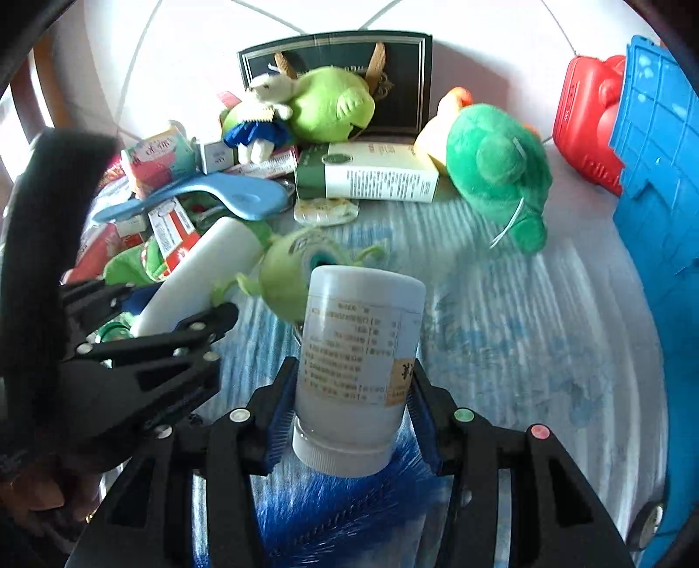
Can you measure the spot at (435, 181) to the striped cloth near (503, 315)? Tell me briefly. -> It comes to 14.3 cm.
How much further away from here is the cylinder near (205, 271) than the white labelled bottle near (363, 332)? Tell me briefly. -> Estimated 5.7 cm.
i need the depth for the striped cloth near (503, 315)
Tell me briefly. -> Maybe 18.5 cm.
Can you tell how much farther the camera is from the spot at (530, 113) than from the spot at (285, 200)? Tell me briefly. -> Around 13.3 cm deeper.
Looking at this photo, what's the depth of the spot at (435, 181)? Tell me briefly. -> Approximately 23.9 cm.
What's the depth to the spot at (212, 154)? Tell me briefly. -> Depth: 24.2 cm.
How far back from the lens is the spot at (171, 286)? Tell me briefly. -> Somewhere near 13.3 cm.
